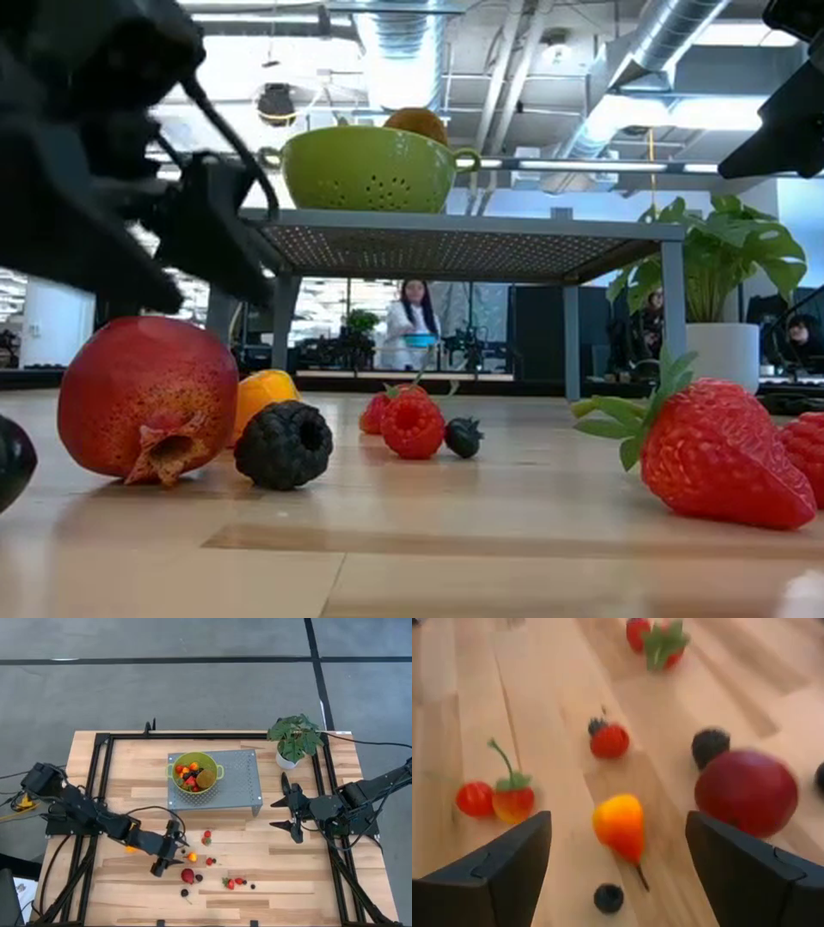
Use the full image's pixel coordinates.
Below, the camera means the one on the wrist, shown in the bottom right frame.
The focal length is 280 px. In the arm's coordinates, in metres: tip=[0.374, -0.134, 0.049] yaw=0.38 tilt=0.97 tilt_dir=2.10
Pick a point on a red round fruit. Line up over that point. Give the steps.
Red round fruit: pixel (746, 792)
Spot straight below the gripper: (638, 864)
Error right in the picture ≈ 0.054 m
Error up in the picture ≈ 0.019 m
Picture right, in the arm's axes = (cos(yaw), sin(yaw)) = (cos(0.38), sin(0.38)) = (0.929, 0.371)
Picture up, in the arm's axes = (-sin(yaw), cos(yaw)) = (-0.371, 0.929)
Move = error right × picture right + error up × picture up = 0.054 × (0.929, 0.371) + 0.019 × (-0.371, 0.929) = (0.043, 0.038) m
Target = tip + move = (0.374, -0.134) + (0.043, 0.038) = (0.417, -0.096) m
Length of the move = √(0.043² + 0.038²) = 0.057 m
Lined up already (within 0.02 m)? 0.057 ≥ 0.02, so no
